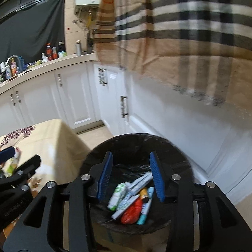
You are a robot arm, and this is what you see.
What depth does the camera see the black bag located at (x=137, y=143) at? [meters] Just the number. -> 0.359
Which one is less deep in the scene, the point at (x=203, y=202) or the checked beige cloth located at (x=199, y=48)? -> point at (x=203, y=202)
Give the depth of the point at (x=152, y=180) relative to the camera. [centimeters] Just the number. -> 32.4
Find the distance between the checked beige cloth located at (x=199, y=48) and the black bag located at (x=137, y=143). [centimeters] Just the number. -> 29.8
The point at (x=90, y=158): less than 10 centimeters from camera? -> nope
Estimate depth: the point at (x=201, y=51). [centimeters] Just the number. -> 13.6
